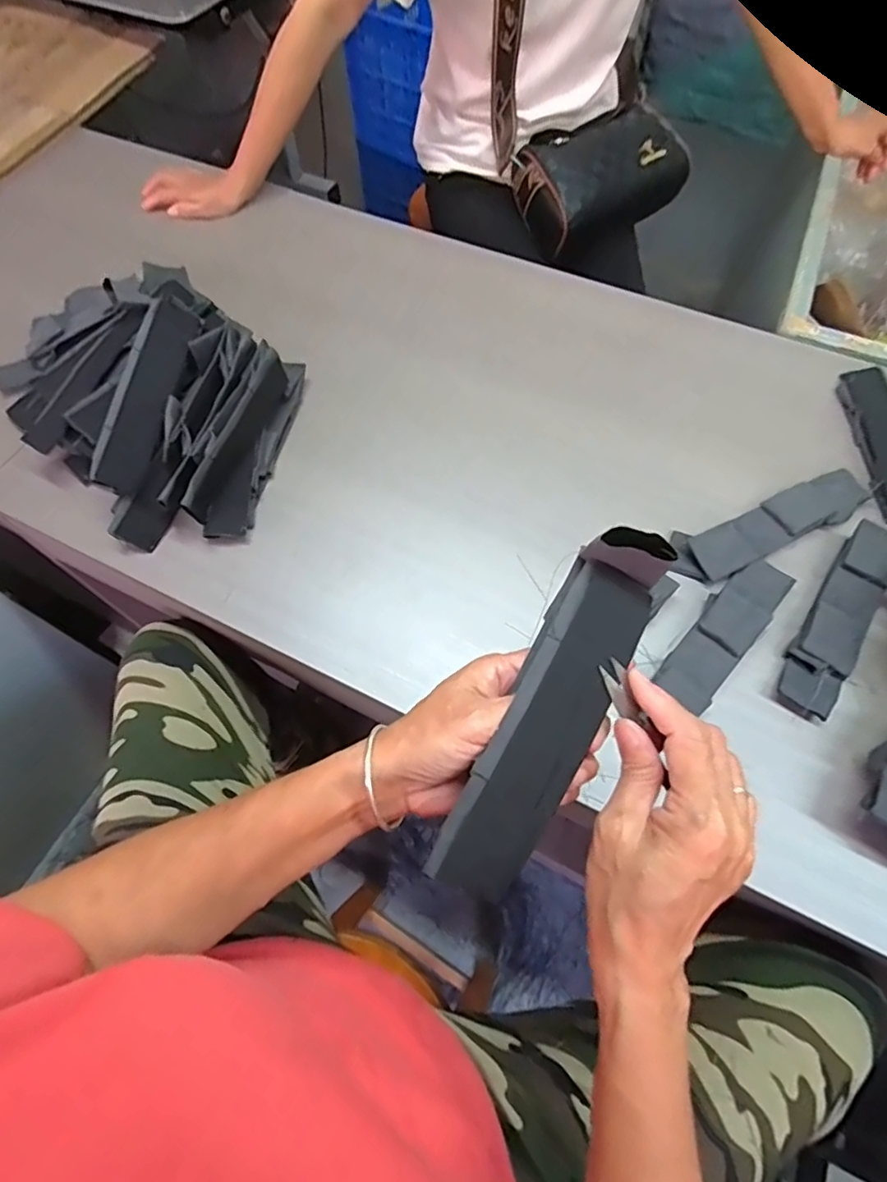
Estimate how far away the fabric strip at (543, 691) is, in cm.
29.7
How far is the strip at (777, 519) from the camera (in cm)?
54.4
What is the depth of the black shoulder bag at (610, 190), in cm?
84.5
